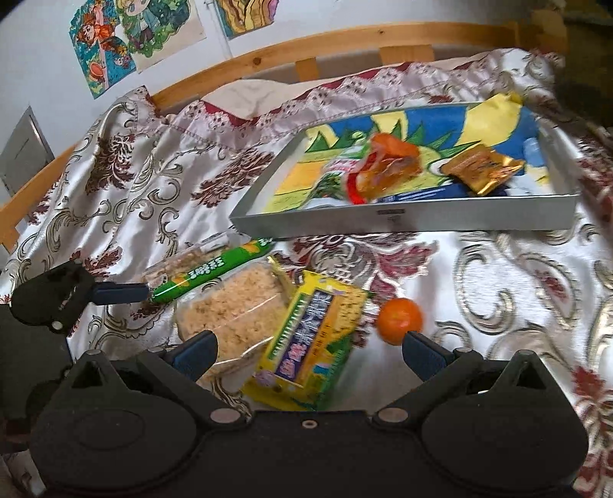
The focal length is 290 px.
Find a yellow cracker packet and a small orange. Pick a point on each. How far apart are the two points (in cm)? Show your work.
Yellow cracker packet: at (299, 369), depth ≈ 18.5 cm
Small orange: at (399, 317), depth ≈ 19.1 cm
Difference in the image plane ≈ 7.7 cm
Depth difference = 19.1 - 18.5 = 0.6 cm
Straight-line distance = √(difference in the image plane² + depth difference²) = √(7.7² + 0.6²) = 7.7 cm
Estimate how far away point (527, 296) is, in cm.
16.9
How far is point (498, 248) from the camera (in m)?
0.196
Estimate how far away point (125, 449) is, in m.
0.038
